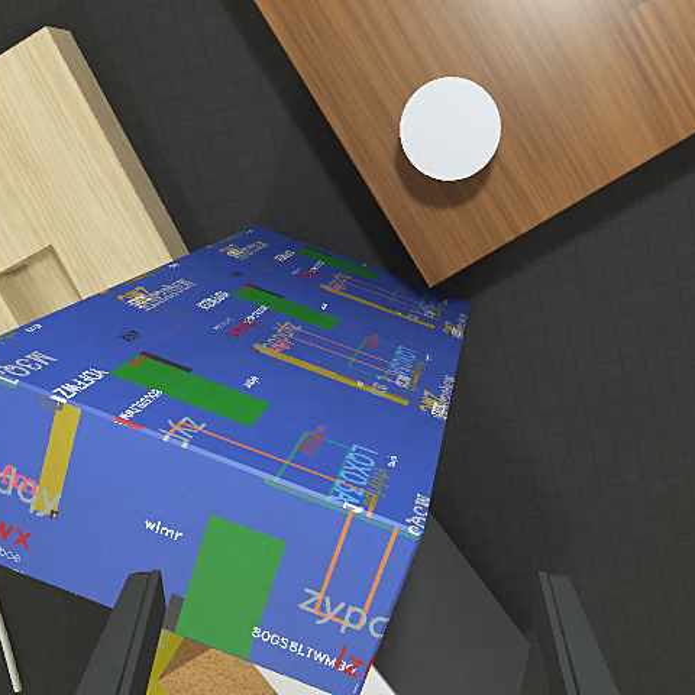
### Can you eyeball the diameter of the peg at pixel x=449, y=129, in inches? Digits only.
1.4

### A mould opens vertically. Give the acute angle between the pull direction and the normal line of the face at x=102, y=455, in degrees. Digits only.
0

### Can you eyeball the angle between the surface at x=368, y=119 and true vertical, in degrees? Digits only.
90

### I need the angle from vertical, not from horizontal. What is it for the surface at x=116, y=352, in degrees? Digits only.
0

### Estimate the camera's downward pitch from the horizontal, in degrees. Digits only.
72

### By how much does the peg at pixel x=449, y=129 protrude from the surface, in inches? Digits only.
1.1

